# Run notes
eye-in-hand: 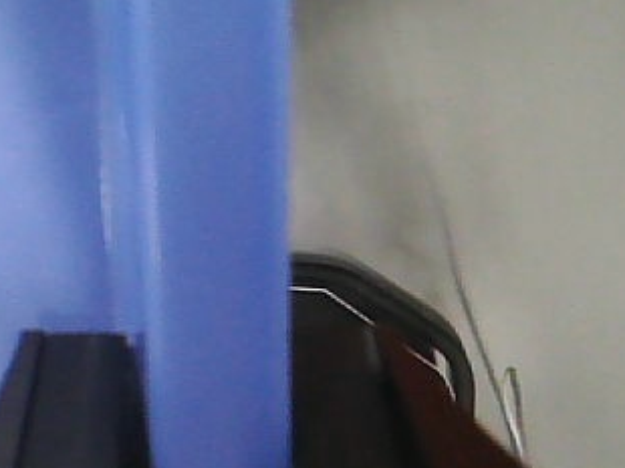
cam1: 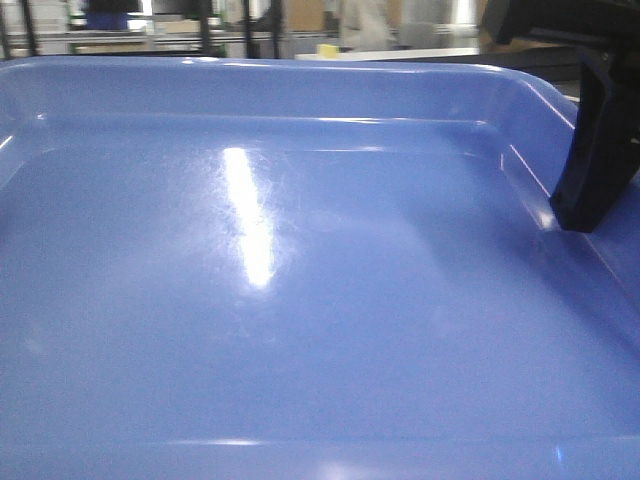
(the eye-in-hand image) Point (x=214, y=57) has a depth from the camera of 0.073 m.
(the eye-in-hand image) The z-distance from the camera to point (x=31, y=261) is 0.164 m.
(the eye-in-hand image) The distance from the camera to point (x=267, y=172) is 0.079 m.
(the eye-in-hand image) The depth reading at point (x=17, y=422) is 0.091 m.
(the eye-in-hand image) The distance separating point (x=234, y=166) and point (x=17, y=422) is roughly 0.033 m.
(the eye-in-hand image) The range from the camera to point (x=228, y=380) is 0.086 m.
